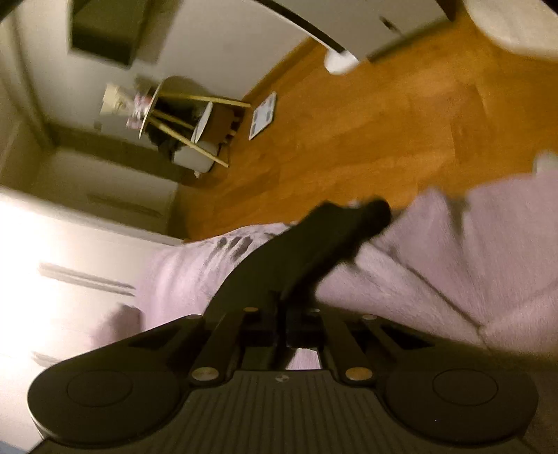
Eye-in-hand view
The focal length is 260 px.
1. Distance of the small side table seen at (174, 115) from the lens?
70.0 in
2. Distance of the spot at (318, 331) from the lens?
3.4 in
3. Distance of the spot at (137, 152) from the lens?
105.7 in
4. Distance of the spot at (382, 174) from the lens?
31.5 in
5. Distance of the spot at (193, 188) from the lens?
105.5 in
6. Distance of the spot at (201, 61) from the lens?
52.4 in
